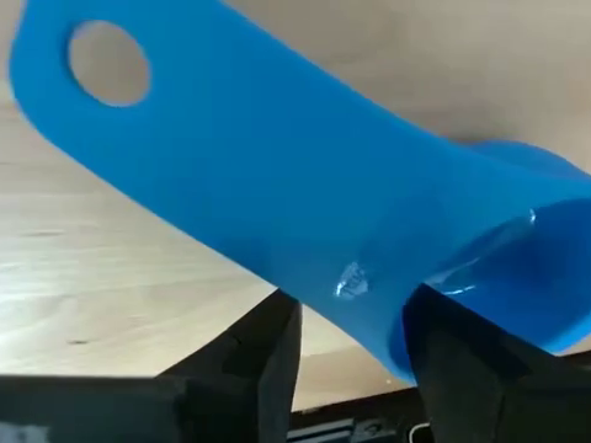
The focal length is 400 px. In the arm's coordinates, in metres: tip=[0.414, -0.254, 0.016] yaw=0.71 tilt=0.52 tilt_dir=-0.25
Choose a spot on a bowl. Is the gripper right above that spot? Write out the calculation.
Bowl: at (366, 308)
Going straight down, the gripper lands at: (350, 294)
Offset right in the picture ≈ -0.005 m (measured parallel to the ground, though from here the point appears right of the landing spot)
Offset up in the picture ≈ 0.022 m (measured parallel to the ground, though from here the point appears below the landing spot)
Picture right, in the arm's axes = (cos(yaw), sin(yaw)) = (cos(0.71), sin(0.71)) = (0.758, 0.652)
Picture up, in the arm's axes = (-sin(yaw), cos(yaw)) = (-0.652, 0.758)
Move = offset right · picture right + offset up · picture up = -0.005 · (0.758, 0.652) + 0.022 · (-0.652, 0.758) = (-0.018, 0.013) m
Target = tip + move = (0.414, -0.254) + (-0.018, 0.013) = (0.396, -0.241) m
Distance to move = √((-0.018)² + 0.013²) = 0.022 m
Lined up (within 0.02 m)? 0.022 ≥ 0.02, so no
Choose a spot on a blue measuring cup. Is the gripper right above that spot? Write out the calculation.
Blue measuring cup: at (323, 185)
Going straight down, the gripper lands at: (350, 294)
Offset right in the picture ≈ -0.013 m
Offset up in the picture ≈ 0.051 m
Picture right, in the arm's axes = (cos(yaw), sin(yaw)) = (cos(0.71), sin(0.71)) = (0.758, 0.652)
Picture up, in the arm's axes = (-sin(yaw), cos(yaw)) = (-0.652, 0.758)
Move = offset right · picture right + offset up · picture up = -0.013 · (0.758, 0.652) + 0.051 · (-0.652, 0.758) = (-0.043, 0.030) m
Target = tip + move = (0.414, -0.254) + (-0.043, 0.030) = (0.371, -0.224) m
Distance to move = √((-0.043)² + 0.030²) = 0.052 m
Lined up (within 0.02 m)? 0.052 ≥ 0.02, so no
